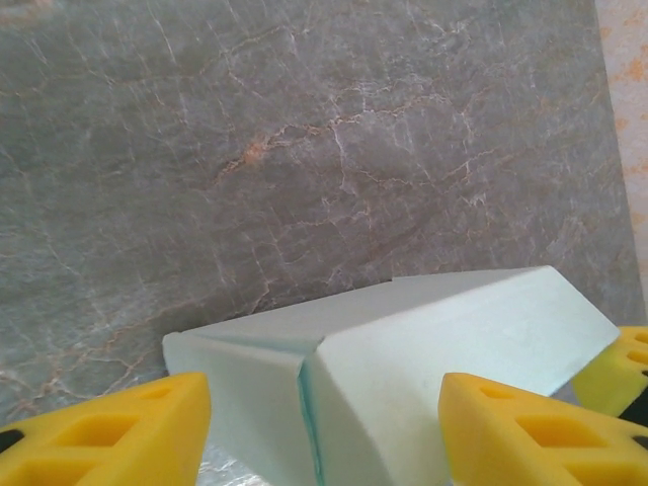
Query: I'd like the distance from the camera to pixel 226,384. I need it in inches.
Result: approx. 5.3 inches
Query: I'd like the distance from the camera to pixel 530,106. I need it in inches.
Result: approx. 16.2 inches
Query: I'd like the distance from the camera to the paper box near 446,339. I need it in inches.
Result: approx. 4.7 inches
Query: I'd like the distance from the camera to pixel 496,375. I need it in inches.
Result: approx. 4.8 inches
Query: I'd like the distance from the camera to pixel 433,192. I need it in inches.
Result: approx. 12.0 inches
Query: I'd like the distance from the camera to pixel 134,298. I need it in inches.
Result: approx. 7.0 inches
